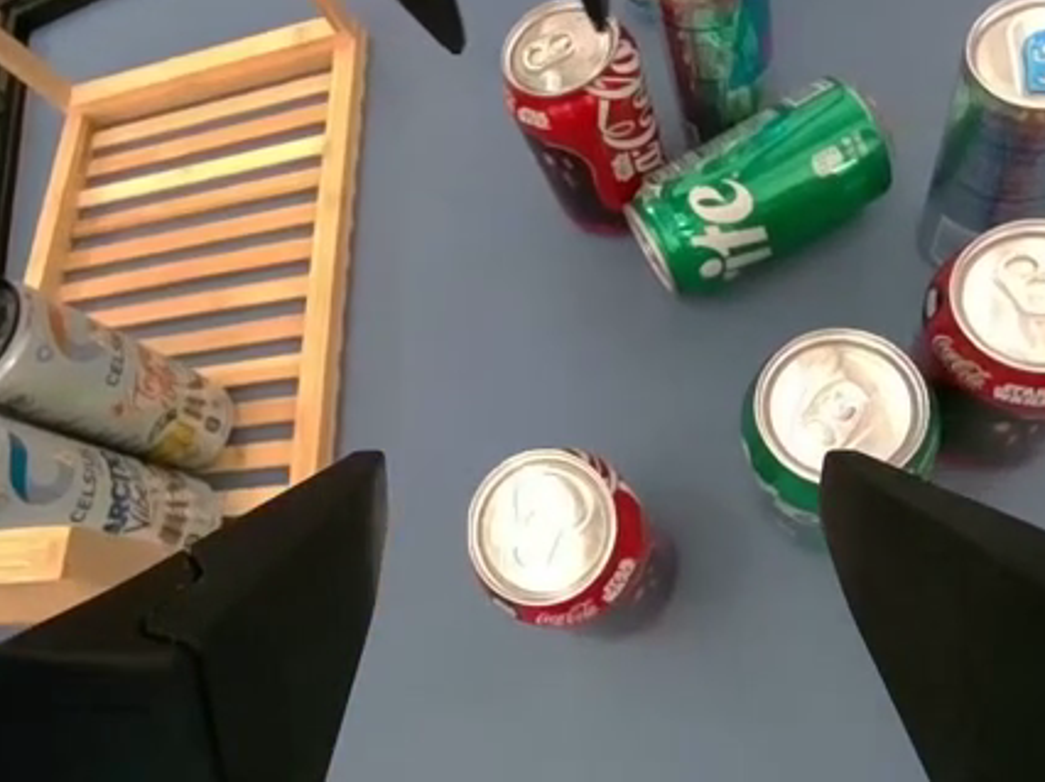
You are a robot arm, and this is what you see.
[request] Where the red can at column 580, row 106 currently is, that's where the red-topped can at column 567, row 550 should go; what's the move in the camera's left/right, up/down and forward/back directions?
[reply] right: 0.9 cm; up: 17.6 cm; forward: 7.3 cm
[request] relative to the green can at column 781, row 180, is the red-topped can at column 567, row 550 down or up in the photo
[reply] down
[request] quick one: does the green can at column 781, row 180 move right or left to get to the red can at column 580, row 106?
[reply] left
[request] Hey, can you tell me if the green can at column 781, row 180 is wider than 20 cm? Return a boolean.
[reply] false
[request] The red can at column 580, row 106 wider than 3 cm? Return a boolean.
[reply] true
